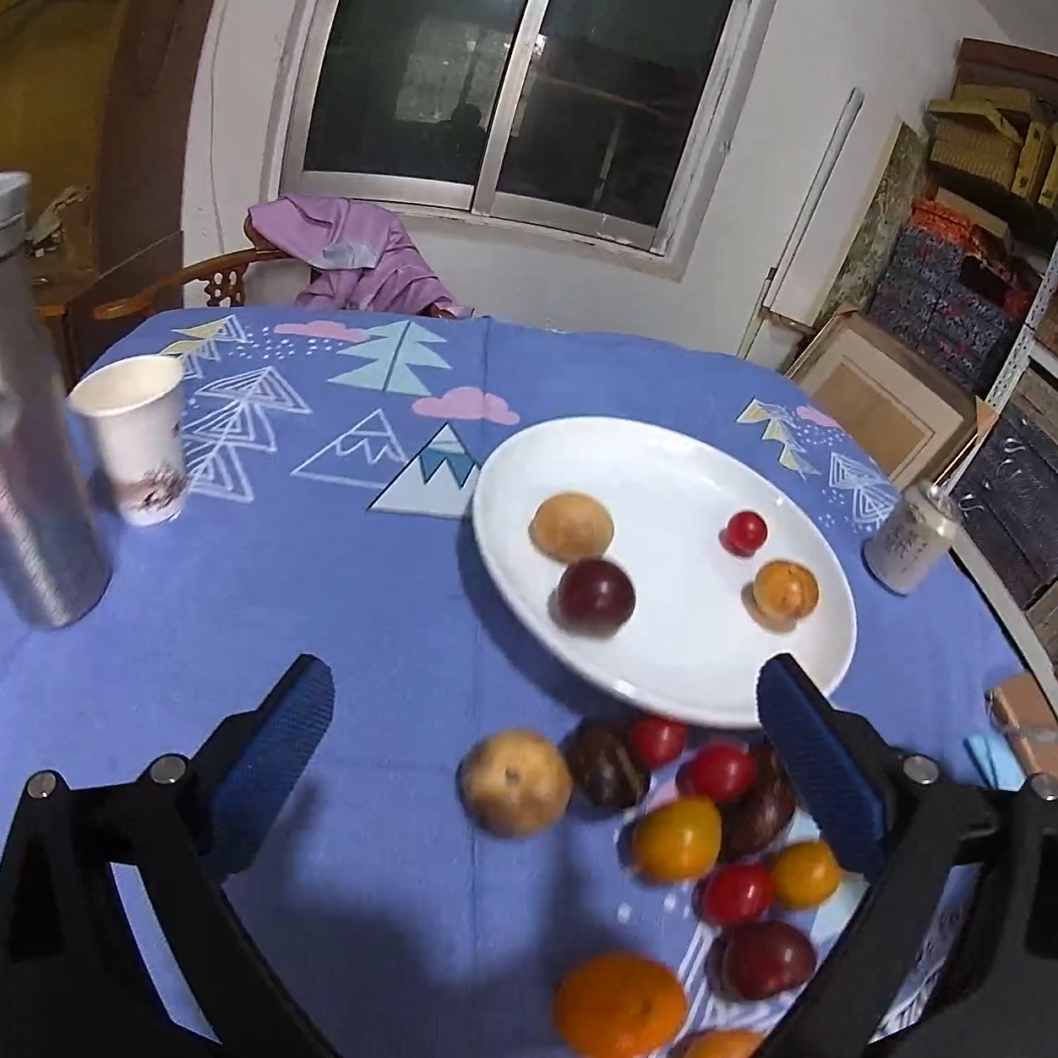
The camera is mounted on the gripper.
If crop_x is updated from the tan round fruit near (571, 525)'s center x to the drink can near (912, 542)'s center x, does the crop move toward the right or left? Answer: right
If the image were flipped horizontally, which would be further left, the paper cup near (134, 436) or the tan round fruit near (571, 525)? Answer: the tan round fruit
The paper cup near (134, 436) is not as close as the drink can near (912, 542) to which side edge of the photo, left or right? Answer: right
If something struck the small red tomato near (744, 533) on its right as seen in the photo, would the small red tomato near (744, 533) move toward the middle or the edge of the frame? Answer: the middle
